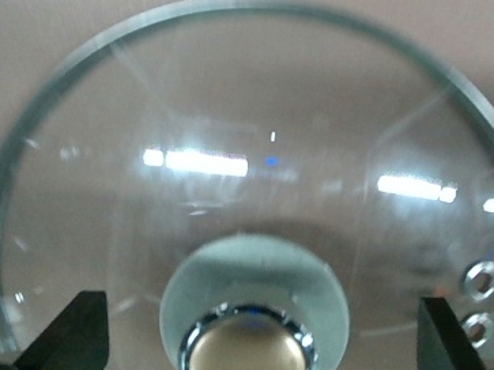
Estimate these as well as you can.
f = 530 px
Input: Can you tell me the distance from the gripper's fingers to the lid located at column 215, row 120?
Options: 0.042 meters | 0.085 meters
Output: 0.085 meters
